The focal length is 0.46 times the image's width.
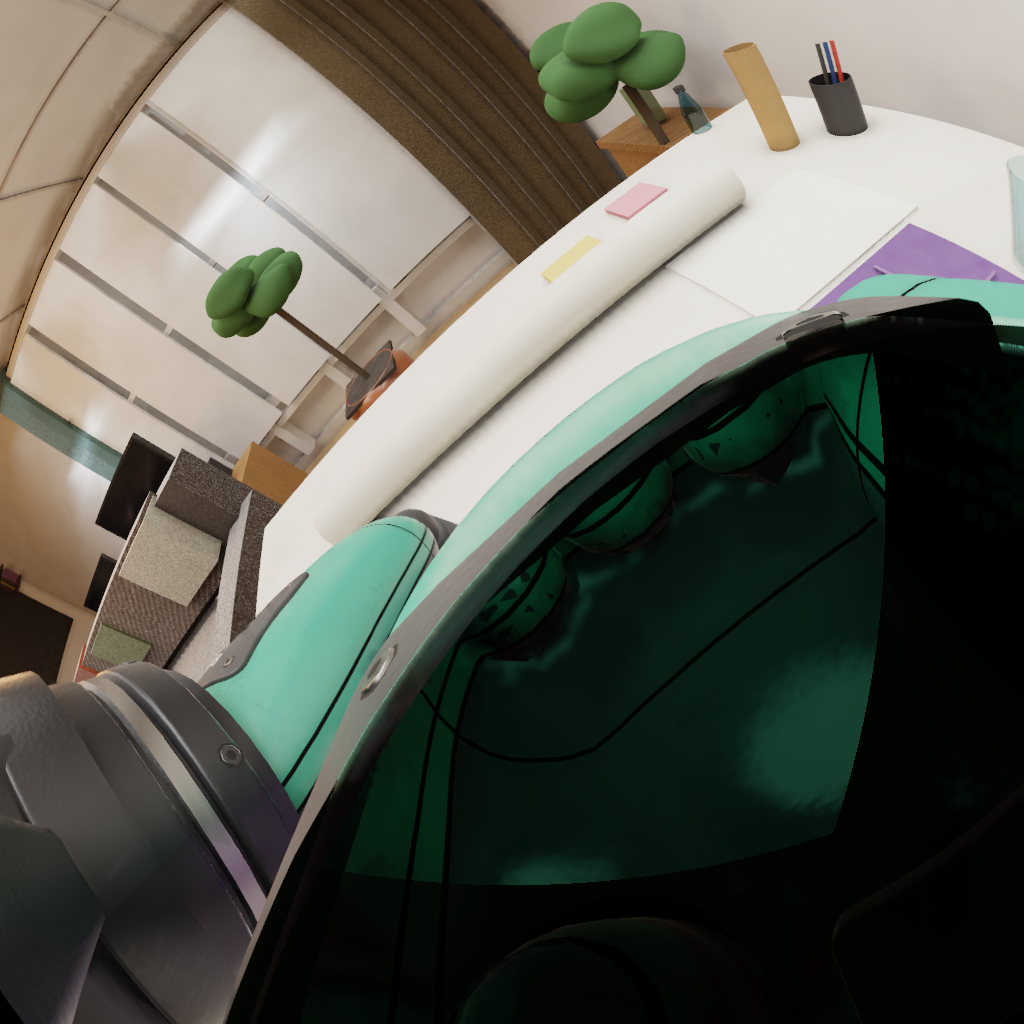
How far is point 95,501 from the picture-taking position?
118.21 inches

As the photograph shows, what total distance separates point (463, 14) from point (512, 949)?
9.957 ft

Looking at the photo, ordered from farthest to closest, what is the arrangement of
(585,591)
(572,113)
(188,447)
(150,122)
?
(188,447) → (150,122) → (572,113) → (585,591)

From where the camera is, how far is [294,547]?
1072 millimetres

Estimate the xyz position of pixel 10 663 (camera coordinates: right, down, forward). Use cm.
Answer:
(-484.7, 146.4, 256.2)

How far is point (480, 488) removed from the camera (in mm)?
705

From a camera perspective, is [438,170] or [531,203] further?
[531,203]

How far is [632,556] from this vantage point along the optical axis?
0.067m

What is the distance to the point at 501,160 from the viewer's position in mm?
2147

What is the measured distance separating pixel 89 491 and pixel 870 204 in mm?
4820

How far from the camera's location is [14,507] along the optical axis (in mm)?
2654

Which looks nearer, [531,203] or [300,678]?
[300,678]

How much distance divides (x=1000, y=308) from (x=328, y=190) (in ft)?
9.676

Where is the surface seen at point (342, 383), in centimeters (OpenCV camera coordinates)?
(-114.5, -86.8, 299.2)

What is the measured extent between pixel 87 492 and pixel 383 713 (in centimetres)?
464.7

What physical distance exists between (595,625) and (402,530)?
0.244ft

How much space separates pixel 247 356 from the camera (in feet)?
8.556

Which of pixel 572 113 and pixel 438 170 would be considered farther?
pixel 438 170

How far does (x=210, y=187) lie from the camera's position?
1836mm

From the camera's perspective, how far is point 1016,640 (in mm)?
14

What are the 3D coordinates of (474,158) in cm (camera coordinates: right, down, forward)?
(-20.8, -196.2, 212.7)

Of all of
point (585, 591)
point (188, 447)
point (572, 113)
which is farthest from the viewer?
point (188, 447)

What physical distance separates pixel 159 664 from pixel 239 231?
248.0 cm
